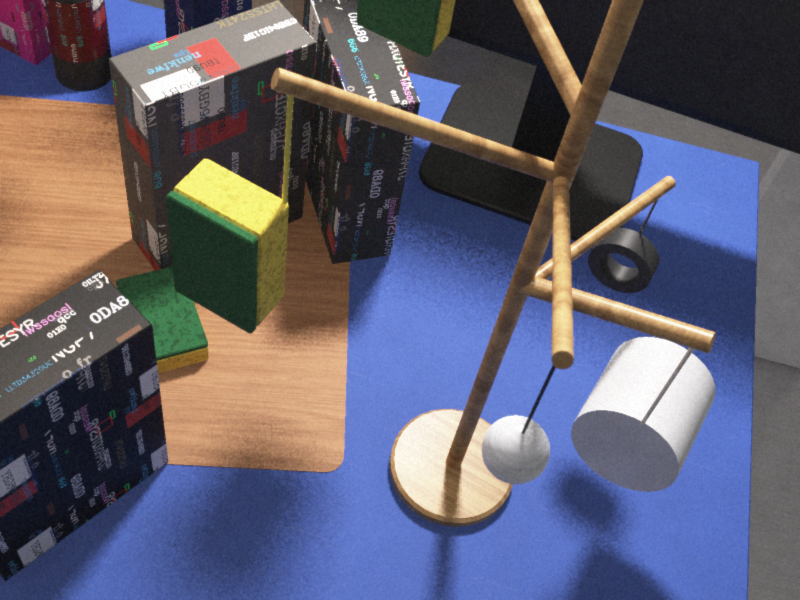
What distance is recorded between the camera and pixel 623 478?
0.762 meters

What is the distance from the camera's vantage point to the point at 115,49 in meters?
1.142

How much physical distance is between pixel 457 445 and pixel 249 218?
13.59 inches

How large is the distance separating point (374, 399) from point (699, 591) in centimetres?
31.9

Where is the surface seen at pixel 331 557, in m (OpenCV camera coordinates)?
(-0.055, 0.208, 0.840)

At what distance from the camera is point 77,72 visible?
1078mm

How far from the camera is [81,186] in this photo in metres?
1.025

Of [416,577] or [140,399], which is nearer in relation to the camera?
[140,399]

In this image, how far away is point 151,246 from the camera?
95.0 cm

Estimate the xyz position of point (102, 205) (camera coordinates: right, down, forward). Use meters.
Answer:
(-0.291, -0.092, 1.015)

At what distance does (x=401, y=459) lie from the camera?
2.896 feet

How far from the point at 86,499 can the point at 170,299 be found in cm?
20.3

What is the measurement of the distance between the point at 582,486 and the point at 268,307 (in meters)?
0.390

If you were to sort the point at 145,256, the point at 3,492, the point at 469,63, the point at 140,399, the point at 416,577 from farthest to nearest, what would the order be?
the point at 469,63, the point at 145,256, the point at 416,577, the point at 140,399, the point at 3,492

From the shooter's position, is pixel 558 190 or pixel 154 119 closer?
pixel 558 190

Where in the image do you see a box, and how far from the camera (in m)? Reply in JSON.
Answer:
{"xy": [210, 114], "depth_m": 0.841}

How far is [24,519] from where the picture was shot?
29.55 inches

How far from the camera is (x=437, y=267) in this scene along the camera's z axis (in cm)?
102.5

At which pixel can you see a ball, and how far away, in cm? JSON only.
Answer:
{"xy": [515, 450], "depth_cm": 47.3}
